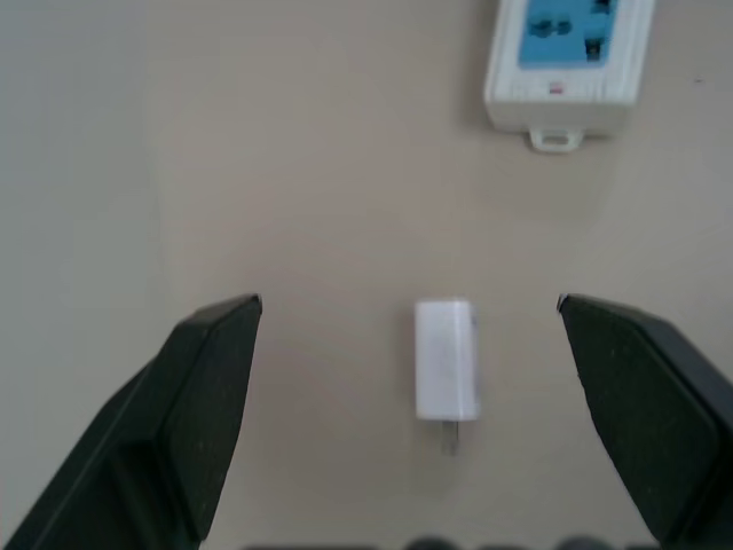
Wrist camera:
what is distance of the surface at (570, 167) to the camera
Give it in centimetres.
About 19.2cm.
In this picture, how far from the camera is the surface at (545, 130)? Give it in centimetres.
About 19.4cm.
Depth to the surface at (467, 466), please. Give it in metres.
About 0.180m.
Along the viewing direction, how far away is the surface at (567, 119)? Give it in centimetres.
About 18.3cm.
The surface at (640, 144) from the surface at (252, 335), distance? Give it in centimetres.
About 17.6cm.
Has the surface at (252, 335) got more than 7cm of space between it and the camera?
Yes.
